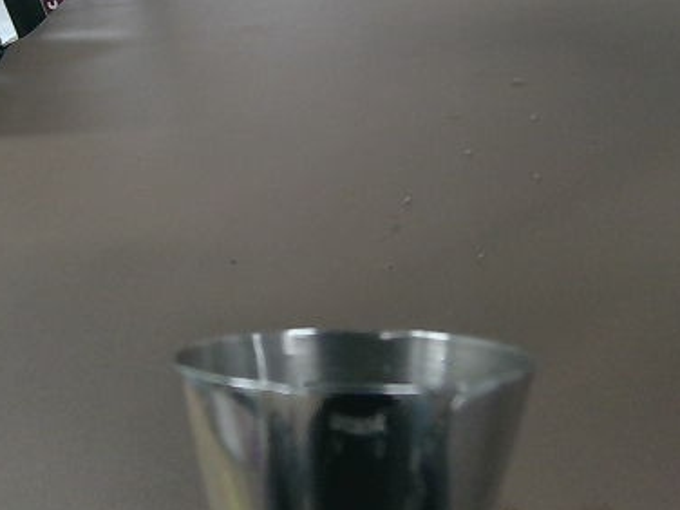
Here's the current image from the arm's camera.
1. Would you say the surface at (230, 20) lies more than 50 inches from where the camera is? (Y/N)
N
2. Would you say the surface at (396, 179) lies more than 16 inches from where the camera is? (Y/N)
Y
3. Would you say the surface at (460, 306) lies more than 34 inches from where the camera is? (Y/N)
N
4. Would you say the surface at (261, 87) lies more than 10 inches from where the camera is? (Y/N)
Y
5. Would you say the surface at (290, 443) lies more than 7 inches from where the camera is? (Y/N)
N
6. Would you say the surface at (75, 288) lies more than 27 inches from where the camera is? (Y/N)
N
